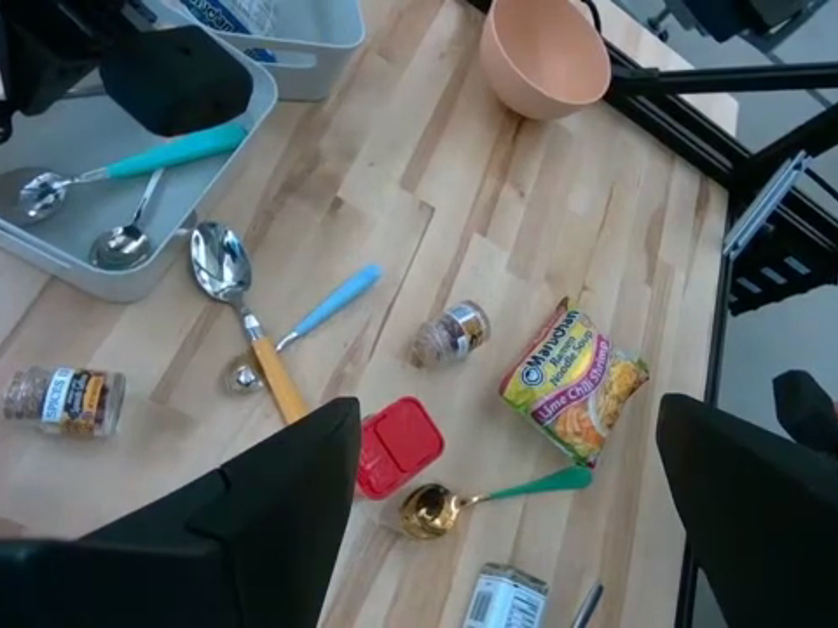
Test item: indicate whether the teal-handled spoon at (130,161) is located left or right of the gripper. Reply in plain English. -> Compared with the jaws, the teal-handled spoon at (130,161) is off to the left.
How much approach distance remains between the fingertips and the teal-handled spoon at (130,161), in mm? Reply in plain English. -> Measured along the approach axis, the fingertips are short of the teal-handled spoon at (130,161) by 333 mm.
